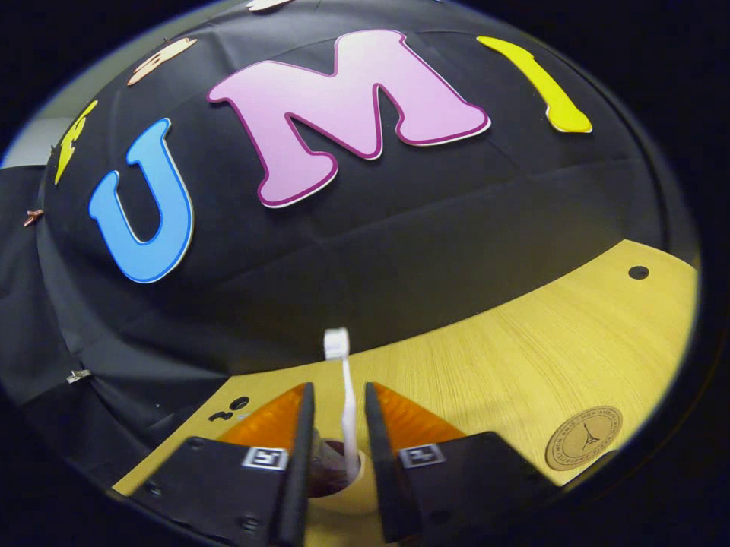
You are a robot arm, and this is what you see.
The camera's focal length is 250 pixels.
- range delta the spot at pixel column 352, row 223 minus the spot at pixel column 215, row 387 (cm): -16.8
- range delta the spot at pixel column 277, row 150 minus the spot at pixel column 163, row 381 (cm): -16.5
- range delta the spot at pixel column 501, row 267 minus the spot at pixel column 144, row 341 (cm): -6.2
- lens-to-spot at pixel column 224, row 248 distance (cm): 34.8
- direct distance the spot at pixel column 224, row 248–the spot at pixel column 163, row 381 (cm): 51.9
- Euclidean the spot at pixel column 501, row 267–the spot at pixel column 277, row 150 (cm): 40.5
